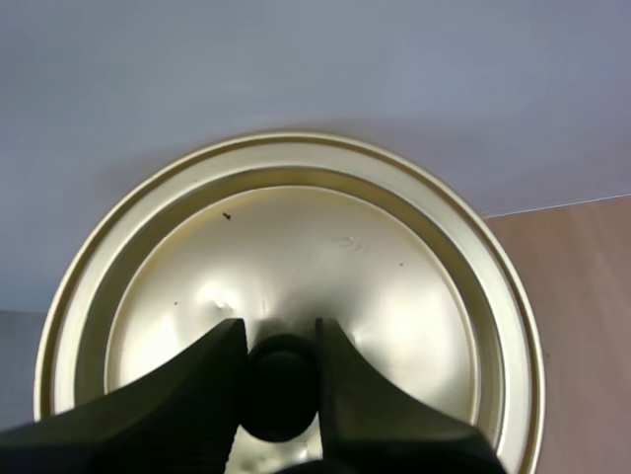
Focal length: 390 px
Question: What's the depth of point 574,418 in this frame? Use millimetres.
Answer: 273 mm

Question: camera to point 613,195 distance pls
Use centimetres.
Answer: 31 cm

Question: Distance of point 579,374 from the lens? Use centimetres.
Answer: 28 cm

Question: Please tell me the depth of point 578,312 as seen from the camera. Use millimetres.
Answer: 293 mm

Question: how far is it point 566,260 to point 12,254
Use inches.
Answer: 16 in

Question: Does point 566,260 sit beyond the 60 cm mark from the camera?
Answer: no

